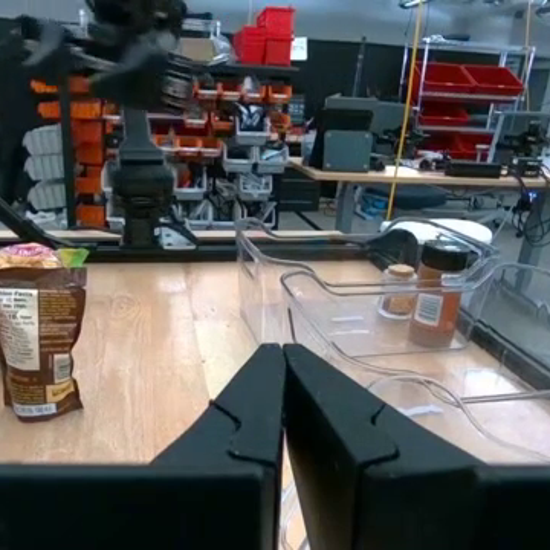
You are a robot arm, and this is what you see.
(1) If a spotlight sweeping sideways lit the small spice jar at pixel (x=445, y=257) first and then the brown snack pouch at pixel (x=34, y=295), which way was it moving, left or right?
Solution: left
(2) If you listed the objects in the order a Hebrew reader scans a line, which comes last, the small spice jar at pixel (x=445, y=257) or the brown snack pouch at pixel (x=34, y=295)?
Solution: the brown snack pouch
